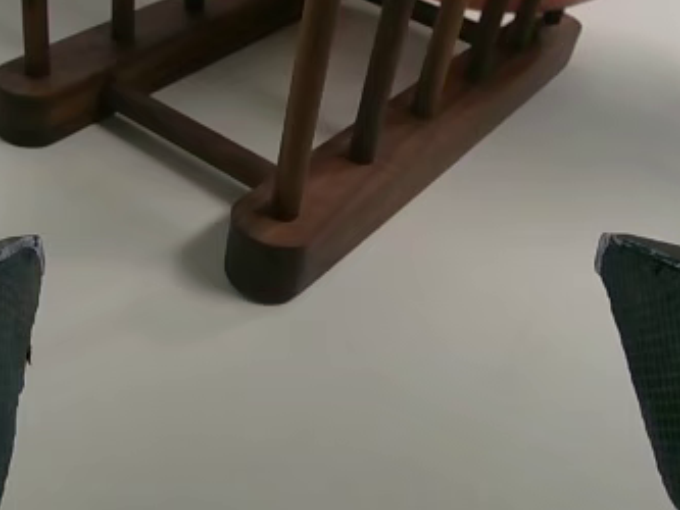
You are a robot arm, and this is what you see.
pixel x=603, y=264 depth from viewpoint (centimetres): 11
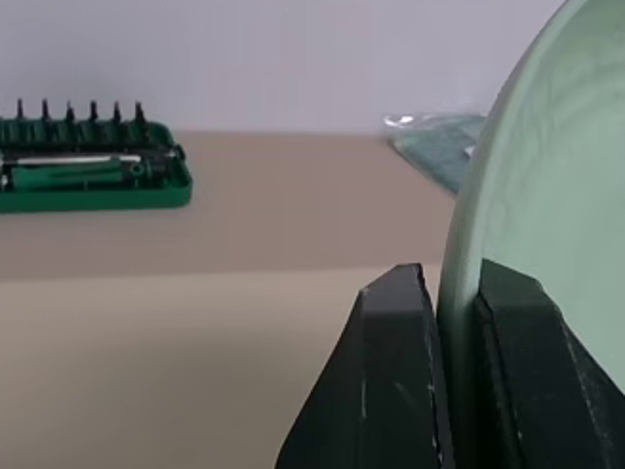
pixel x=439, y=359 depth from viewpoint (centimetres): 7
